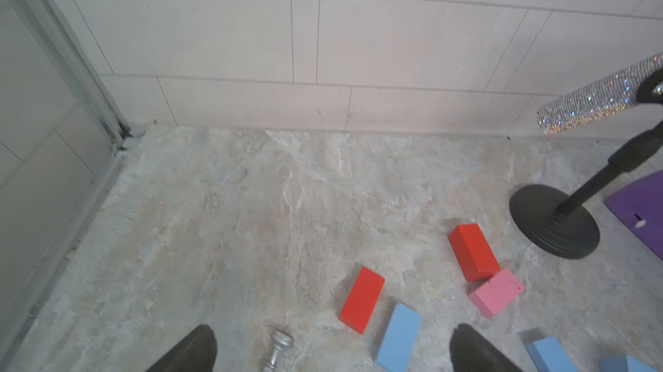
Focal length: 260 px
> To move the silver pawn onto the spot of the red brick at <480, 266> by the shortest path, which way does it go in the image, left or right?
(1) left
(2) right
2
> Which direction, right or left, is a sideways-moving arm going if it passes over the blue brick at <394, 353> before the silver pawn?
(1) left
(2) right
1
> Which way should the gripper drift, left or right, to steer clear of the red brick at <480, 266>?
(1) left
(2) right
1
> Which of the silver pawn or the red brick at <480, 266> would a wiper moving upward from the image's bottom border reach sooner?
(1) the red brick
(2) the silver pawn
2
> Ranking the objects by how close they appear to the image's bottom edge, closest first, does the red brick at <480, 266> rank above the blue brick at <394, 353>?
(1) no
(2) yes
1
